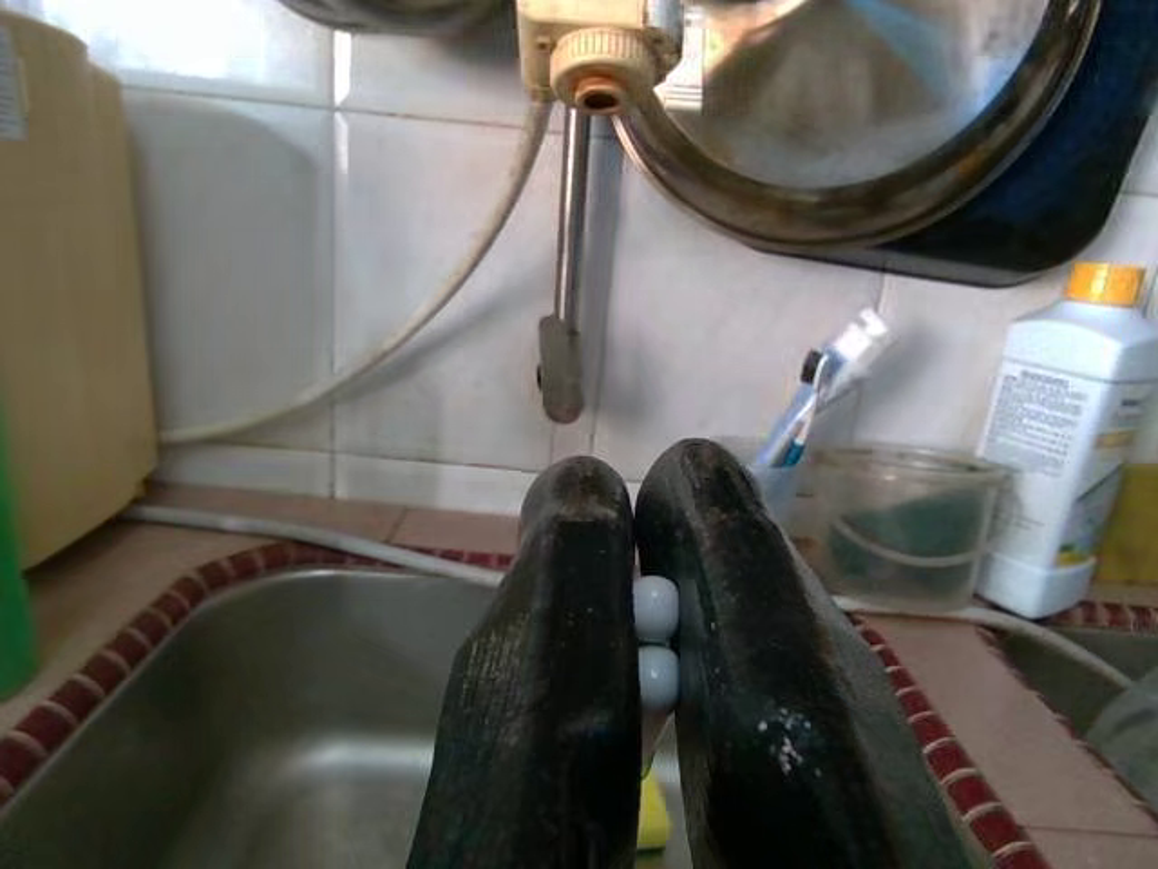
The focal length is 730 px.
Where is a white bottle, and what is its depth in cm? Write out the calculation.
Location: (1079, 366)
Opposite edges: (1020, 613), (1105, 265)
Span in the image = sqrt((1105 - 1020)^2 + (613 - 265)^2) = 358 px
Physical span: about 22.7 cm
Depth = focal length * physical span / span in the image = 730 * 22.7 / 358 = 46.3 cm
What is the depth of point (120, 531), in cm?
46.3
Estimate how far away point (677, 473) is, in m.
0.092
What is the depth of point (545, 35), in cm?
28.2
